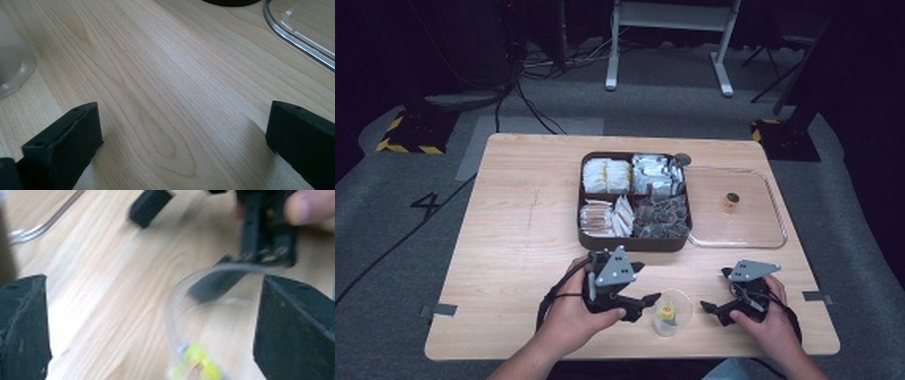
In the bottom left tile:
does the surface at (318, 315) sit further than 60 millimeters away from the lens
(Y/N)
Y

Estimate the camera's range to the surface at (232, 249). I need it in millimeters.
336 millimeters

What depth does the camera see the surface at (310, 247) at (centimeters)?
34.8 centimeters

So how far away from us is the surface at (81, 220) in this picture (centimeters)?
34.1 centimeters

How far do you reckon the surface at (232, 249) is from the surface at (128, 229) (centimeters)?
8.9 centimeters

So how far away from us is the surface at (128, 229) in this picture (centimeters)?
33.9 centimeters

